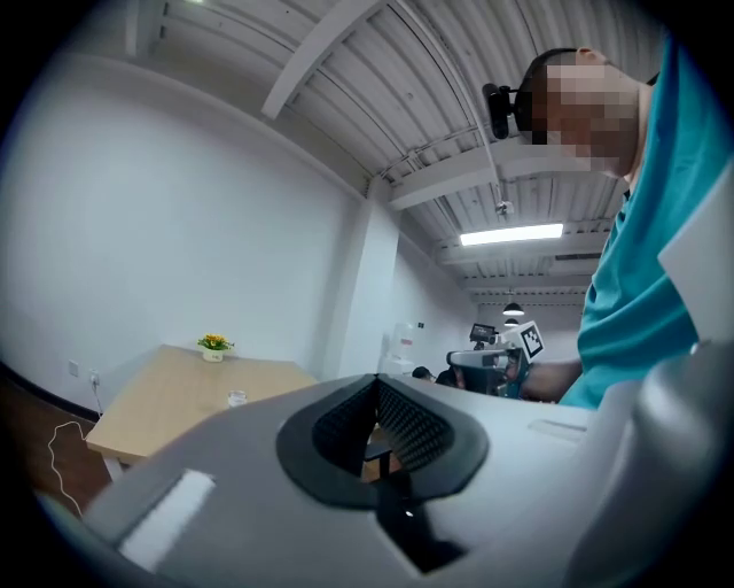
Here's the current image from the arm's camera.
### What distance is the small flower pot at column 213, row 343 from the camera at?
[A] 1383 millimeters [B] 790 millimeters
[B]

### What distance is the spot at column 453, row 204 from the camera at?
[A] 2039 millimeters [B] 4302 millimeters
[A]

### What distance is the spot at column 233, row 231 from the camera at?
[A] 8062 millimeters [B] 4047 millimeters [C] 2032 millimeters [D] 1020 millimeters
[D]

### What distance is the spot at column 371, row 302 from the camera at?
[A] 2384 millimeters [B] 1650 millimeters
[B]

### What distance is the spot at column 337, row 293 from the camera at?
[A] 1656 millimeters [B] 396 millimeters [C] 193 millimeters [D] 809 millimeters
[A]

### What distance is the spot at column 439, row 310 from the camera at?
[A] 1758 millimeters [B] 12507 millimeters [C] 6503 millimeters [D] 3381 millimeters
[D]

